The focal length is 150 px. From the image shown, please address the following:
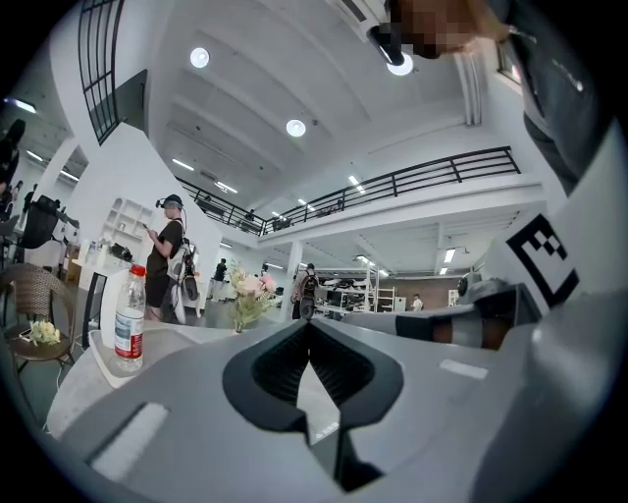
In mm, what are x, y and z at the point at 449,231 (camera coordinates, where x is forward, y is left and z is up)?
(2611, -3070, 418)

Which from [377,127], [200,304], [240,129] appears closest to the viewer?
[200,304]

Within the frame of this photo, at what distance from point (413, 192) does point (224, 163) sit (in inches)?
283.76

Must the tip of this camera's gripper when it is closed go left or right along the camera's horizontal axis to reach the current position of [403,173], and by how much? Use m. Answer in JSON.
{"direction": "right", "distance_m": 2.037}

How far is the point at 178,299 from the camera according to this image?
102.3 cm

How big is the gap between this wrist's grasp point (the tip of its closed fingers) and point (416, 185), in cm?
359.5

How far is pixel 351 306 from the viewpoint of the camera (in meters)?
2.575

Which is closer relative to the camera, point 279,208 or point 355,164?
point 355,164

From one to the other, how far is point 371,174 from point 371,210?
3.430 m

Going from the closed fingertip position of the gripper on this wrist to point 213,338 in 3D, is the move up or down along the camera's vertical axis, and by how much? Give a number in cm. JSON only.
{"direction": "down", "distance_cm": 31.8}

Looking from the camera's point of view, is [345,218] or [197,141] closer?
[345,218]

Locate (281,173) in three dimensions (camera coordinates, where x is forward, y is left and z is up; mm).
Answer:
(6160, 1429, 3452)

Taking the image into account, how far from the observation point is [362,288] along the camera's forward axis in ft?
8.453

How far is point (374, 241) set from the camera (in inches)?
150.76

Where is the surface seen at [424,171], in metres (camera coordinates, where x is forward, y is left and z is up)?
(2.444, -2.321, 1.638)

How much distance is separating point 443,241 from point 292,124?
465.7 cm

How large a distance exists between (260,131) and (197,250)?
453.9cm

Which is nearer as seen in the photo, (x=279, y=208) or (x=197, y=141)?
(x=197, y=141)

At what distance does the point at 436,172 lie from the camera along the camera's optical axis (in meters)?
2.326

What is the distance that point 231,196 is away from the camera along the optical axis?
7578 mm

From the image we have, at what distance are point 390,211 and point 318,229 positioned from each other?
166.0 centimetres

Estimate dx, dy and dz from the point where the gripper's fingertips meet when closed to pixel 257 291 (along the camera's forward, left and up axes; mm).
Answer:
(287, 165, -64)

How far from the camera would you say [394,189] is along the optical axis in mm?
2616

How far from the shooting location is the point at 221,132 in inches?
162.51

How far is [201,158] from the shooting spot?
5.081 m

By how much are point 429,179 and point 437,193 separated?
0.738m

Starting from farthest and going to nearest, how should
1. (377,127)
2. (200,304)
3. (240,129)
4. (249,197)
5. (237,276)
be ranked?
(249,197)
(240,129)
(377,127)
(200,304)
(237,276)
